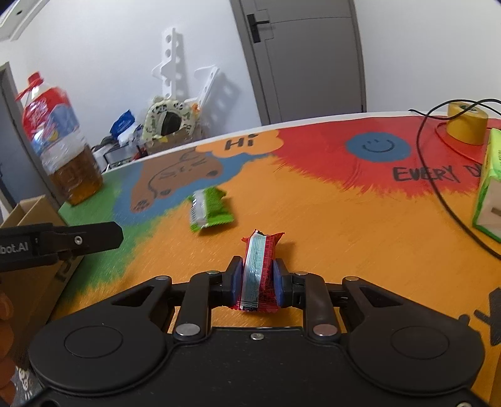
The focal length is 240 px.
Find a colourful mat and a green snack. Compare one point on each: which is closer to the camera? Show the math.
Colourful mat: at (343, 225), depth ≈ 19.9 cm
Green snack: at (209, 209), depth ≈ 22.5 cm
Comparison: 19.9 < 22.5
Answer: colourful mat
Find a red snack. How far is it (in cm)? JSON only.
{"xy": [258, 268], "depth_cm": 13.5}
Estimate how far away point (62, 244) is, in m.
0.086
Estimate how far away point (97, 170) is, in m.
0.400
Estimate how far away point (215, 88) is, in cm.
161.4
